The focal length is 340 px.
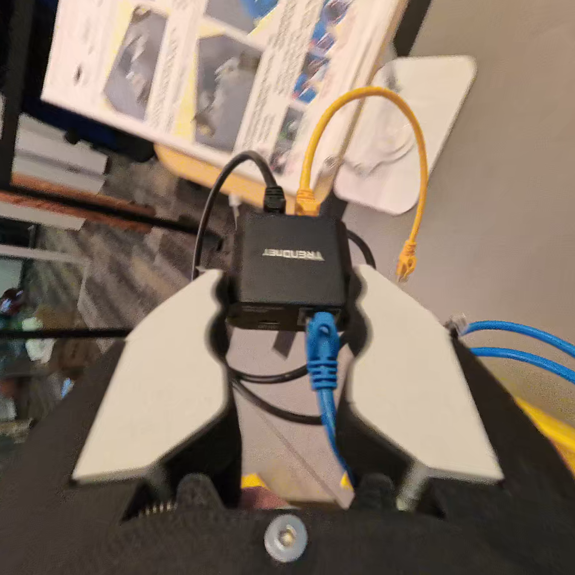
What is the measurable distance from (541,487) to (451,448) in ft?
0.047

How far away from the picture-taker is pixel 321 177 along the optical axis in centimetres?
44.4

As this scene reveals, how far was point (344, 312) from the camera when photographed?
12.8 cm

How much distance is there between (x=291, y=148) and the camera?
43.9 cm

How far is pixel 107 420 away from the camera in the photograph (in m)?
0.069

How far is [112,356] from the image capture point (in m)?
0.085

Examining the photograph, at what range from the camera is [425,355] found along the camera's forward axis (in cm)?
8.5

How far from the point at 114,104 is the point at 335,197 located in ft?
1.220

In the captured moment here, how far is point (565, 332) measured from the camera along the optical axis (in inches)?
15.25

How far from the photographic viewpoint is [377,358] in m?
0.084

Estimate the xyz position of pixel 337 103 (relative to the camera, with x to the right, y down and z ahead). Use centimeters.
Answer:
(2.6, -9.6, 18.5)

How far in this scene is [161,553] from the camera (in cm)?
4.6

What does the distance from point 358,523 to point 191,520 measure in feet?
0.081

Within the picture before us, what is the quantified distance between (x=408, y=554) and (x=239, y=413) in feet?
2.622

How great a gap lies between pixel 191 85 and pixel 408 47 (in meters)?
0.365

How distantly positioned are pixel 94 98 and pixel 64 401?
0.520m

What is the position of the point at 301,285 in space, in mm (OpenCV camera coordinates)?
(5, 0, 127)

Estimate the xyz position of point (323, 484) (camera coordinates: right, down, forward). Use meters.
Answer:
(0.066, 0.360, 0.610)
